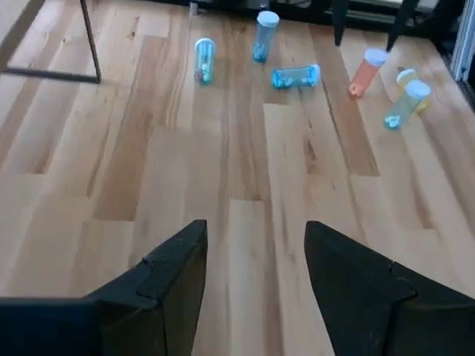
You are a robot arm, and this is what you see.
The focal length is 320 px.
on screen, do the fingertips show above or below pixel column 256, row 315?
In the camera image, the fingertips are above pixel column 256, row 315.

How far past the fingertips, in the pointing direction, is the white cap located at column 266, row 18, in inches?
Around 14 inches to go.

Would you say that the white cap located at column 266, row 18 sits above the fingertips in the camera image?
Yes.

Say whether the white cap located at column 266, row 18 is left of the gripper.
no

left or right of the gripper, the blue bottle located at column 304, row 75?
Right, as far as I can tell.

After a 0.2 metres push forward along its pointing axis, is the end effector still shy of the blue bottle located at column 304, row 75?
yes

